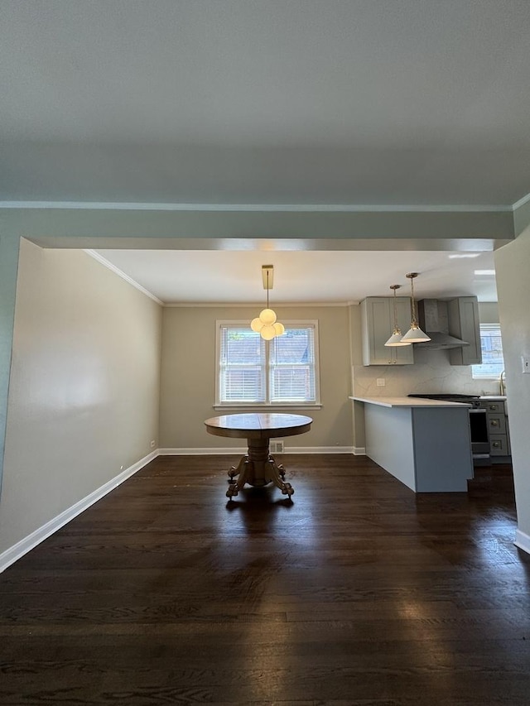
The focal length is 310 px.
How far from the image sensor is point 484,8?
3.51 feet

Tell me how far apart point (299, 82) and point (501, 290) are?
86.3 inches

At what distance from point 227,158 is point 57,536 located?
10.1ft

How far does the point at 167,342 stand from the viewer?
209 inches

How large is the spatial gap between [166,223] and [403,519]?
317 cm

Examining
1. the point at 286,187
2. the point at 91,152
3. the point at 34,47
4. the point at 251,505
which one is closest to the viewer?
the point at 34,47

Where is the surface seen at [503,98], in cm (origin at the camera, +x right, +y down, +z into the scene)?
(110, -117, 141)

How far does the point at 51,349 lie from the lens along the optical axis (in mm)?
2535

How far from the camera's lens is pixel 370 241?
2320 mm

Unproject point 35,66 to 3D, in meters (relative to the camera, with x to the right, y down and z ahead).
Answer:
(-0.95, -1.18, 1.26)

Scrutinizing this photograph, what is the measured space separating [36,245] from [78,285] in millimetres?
584

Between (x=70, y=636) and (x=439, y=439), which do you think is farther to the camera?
(x=439, y=439)

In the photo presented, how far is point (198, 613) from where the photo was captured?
1644mm

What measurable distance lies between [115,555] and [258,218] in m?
2.67

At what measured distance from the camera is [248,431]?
2973mm

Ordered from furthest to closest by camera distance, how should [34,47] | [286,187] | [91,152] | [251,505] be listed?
1. [251,505]
2. [286,187]
3. [91,152]
4. [34,47]

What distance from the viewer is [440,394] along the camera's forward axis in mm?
5055

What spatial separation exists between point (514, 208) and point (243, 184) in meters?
2.04

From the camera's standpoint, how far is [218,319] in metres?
5.34

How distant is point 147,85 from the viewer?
134cm

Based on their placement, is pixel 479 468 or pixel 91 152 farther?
pixel 479 468

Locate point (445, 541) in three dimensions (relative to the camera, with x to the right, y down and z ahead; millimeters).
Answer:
(1387, 1454, 2354)
